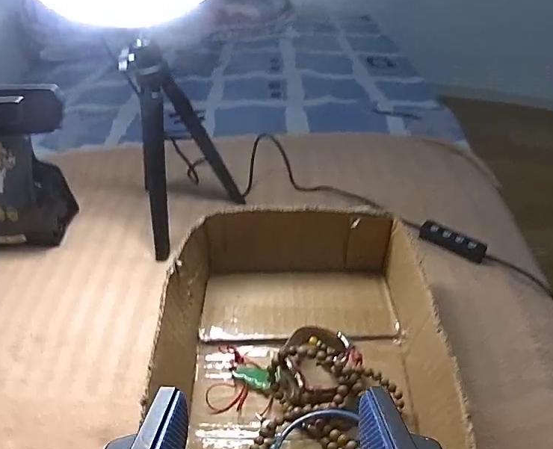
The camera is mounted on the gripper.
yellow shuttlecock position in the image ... Not visible
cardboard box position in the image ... 421,297
